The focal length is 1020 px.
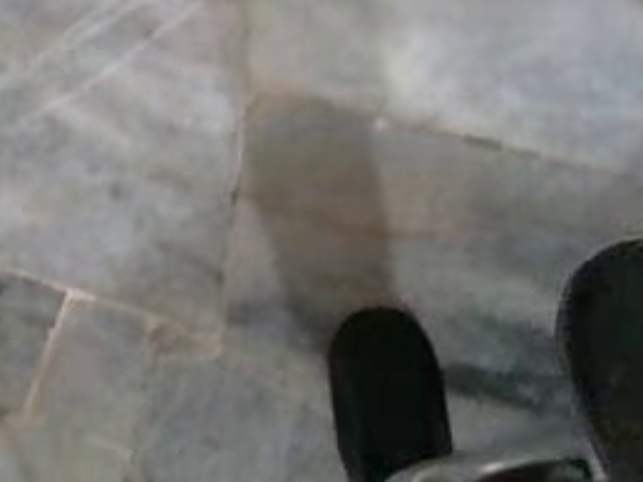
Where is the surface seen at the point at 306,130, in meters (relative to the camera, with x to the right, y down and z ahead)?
(-0.010, -0.072, 0.668)

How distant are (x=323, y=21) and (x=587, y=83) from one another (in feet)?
0.56

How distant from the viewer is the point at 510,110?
0.67m

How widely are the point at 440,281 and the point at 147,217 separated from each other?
7.66 inches

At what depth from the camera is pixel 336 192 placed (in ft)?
2.19

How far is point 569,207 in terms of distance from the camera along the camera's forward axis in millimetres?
669

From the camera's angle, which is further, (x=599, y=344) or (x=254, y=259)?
(x=254, y=259)

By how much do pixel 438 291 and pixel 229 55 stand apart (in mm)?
205

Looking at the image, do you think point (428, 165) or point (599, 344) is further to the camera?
point (428, 165)

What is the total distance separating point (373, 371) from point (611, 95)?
0.23m

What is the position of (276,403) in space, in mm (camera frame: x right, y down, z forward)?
(-30, 106, 666)

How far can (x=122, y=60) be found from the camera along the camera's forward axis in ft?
2.19

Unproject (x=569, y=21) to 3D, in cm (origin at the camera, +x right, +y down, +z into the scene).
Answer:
(15.6, -13.9, 66.8)

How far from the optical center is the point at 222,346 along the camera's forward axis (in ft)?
2.19

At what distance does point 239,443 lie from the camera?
2.181 ft

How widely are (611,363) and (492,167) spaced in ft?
1.89

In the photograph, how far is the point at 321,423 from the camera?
0.67 meters

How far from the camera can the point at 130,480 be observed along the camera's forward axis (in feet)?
2.18

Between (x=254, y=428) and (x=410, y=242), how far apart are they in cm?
15.8

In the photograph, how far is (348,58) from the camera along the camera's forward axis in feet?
2.19
